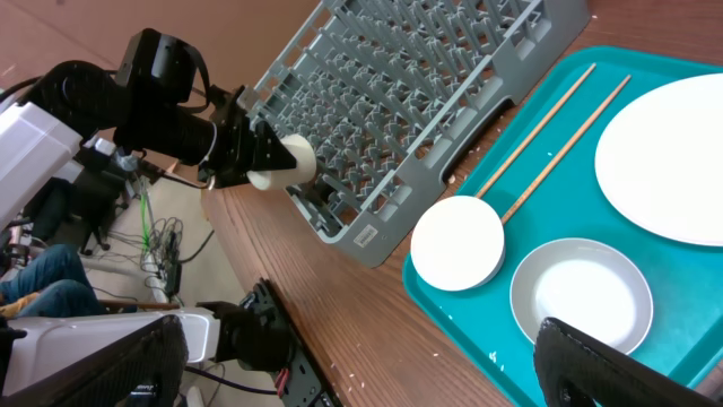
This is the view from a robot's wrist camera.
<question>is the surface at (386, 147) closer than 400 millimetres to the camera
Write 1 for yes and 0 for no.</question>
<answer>0</answer>
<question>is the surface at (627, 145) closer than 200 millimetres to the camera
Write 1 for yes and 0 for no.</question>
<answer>0</answer>
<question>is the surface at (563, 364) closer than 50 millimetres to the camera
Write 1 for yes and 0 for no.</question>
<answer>0</answer>
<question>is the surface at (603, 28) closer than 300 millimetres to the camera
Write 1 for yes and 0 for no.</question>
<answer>0</answer>
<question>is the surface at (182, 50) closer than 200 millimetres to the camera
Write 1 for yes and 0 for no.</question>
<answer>0</answer>
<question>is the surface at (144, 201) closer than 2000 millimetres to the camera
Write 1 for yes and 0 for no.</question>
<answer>0</answer>
